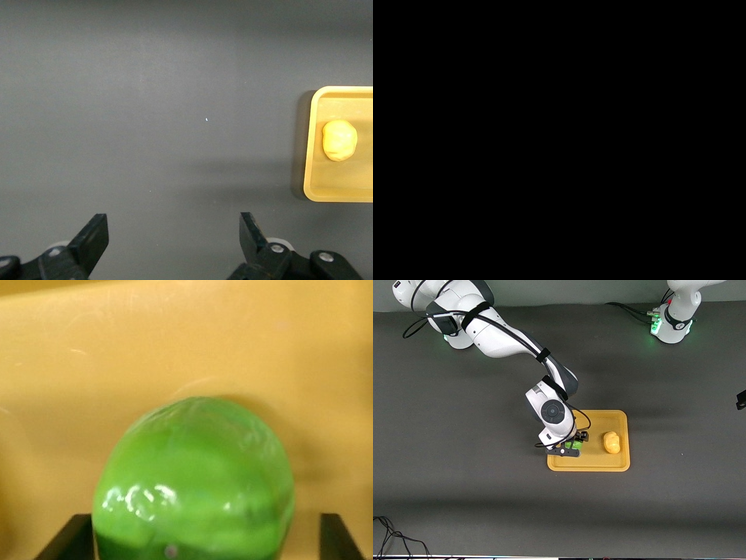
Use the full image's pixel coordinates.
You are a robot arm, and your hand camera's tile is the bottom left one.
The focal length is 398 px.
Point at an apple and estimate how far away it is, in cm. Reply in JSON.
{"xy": [194, 505], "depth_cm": 12.2}
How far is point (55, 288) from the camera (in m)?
0.183
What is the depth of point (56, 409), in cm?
19.5
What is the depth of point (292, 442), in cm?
17.9
